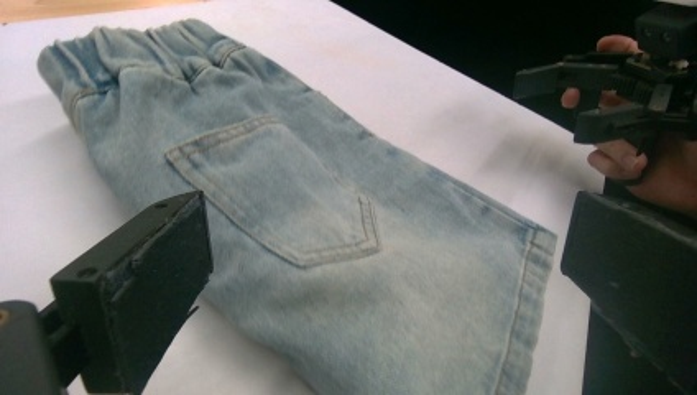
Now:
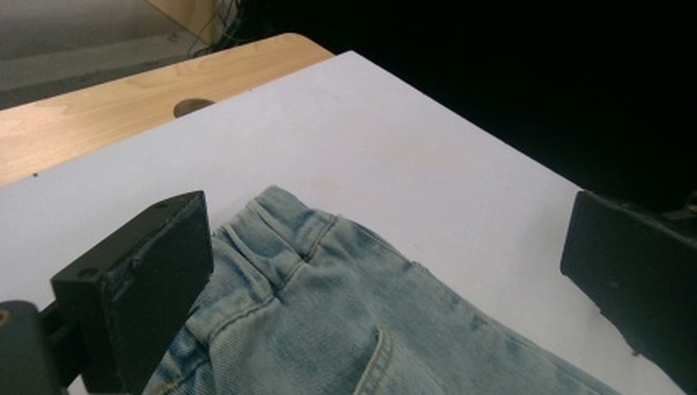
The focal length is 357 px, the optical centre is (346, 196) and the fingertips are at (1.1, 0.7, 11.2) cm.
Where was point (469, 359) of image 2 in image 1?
[353, 157]
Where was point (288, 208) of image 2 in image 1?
[205, 31]
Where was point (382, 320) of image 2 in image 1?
[279, 120]
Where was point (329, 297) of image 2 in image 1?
[232, 90]
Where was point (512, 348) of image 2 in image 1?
[391, 152]
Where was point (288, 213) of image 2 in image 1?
[205, 34]
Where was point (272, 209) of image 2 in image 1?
[191, 30]
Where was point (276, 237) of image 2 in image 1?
[192, 47]
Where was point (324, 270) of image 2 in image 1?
[230, 72]
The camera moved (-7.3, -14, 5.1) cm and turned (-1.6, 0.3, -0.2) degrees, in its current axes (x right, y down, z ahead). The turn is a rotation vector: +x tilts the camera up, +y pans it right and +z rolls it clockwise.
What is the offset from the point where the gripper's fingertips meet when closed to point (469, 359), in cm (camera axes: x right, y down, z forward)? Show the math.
Same point in image 1: (353, 157)
Lens distortion: small
Corrected for the turn = (353, 157) rotated by (1.6, -0.3, 0.2) degrees = (351, 147)
Shift in y = 147 - 359 = -212 px
Pixels from centre = 147 - 196 = -49 px
Depth = (focal length * move down - pixels from centre * move ahead) / shift = (357 * (-14) - (-49) * 5.1) / (-212) = (-4998 - (-249.9)) / (-212) = -4748.1 / (-212) = 22.4 cm
Right of the camera = (x - centre x) * depth / focal length = (469 - 346) * 22.4 / 357 = 7.7 cm
Down from the camera = (y - centre y) * depth / focal length = (359 - 196) * 22.4 / 357 = 10.2 cm
Offset = (right, down, depth) - fingertips = (7.7, 10.2, 22.4) - (1.1, 0.7, 11.2) = (6.6, 9.5, 11.2) cm
Would the fingertips close on that exact spot? no
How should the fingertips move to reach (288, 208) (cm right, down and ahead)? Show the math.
Same point in image 1: (205, 31)
Lens distortion: small
Corrected for the turn = (205, 31) rotated by (1.6, -0.3, 0.2) degrees = (202, 18)
Shift in y = 18 - 208 = -190 px
Pixels from centre = 18 - 196 = -178 px
Depth = (focal length * move down - pixels from centre * move ahead) / shift = (357 * (-14) - (-178) * 5.1) / (-190) = (-4998 - (-907.8)) / (-190) = -4090.2 / (-190) = 21.5 cm
Right of the camera = (x - centre x) * depth / focal length = (288 - 346) * 21.5 / 357 = -3.5 cm
Down from the camera = (y - centre y) * depth / focal length = (208 - 196) * 21.5 / 357 = 0.7 cm
Offset = (right, down, depth) - fingertips = (-3.5, 0.7, 21.5) - (1.1, 0.7, 11.2) = (-4.6, 0.0, 10.3) cm
Would the fingertips close on that exact spot? no
